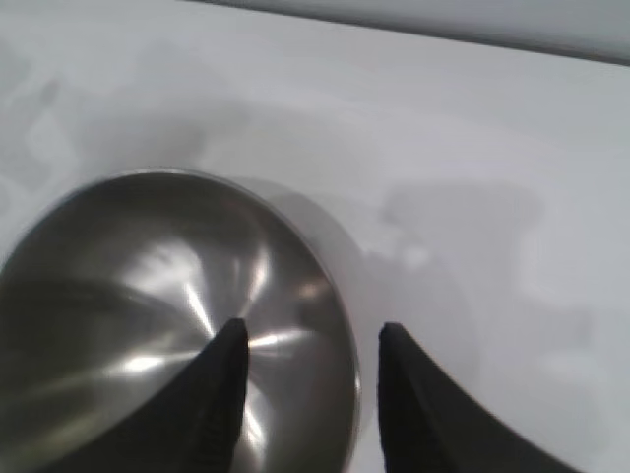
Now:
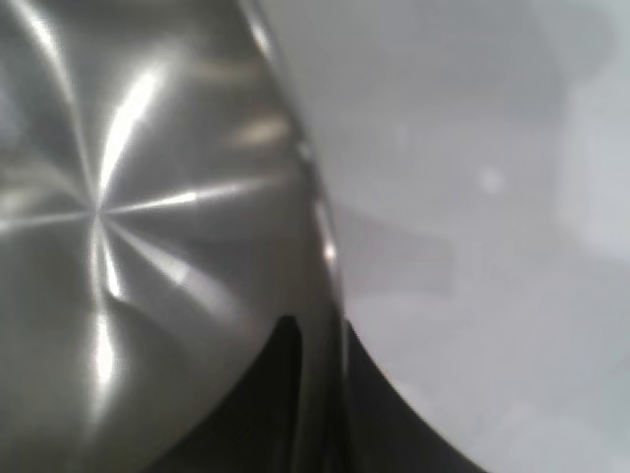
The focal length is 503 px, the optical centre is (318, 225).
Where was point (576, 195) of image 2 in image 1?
[506, 349]
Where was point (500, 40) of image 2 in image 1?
[461, 257]
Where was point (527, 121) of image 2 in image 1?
[477, 303]
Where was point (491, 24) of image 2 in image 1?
[456, 247]
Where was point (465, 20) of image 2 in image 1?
[442, 244]
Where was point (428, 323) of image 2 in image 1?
hidden
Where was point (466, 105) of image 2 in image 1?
[442, 290]
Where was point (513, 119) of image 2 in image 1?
[469, 301]
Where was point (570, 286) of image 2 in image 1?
[506, 406]
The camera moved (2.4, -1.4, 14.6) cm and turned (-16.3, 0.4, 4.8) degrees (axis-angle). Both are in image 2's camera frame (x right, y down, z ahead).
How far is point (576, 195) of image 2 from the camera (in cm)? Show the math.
In image 1: (506, 349)
Lens distortion: small
With the camera's turn undone = (506, 349) rotated by (16.3, -0.4, -4.8) degrees = (501, 188)
Disparity in x = 501 - 576 = -75 px
Pixels from centre = 501 - 318 = 183 px
Depth = (focal length * move right - pixels from centre * move ahead) / disparity = (503 * 2.4 - 183 * 14.6) / (-75) = (1207.2 - 2671.8) / (-75) = -1464.6 / (-75) = 19.5 cm
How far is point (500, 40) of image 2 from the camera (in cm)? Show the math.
In image 1: (461, 257)
Lens distortion: small
With the camera's turn undone = (461, 257) rotated by (16.3, -0.4, -4.8) degrees = (457, 100)
Disparity in y = 100 - 40 = 60 px
Pixels from centre = 100 - 225 = -125 px
Depth = (focal length * move down - pixels from centre * move ahead) / disparity = (503 * (-1.4) - (-125) * 14.6) / 60 = (-704.2 - (-1825)) / 60 = 1120.8 / 60 = 18.7 cm
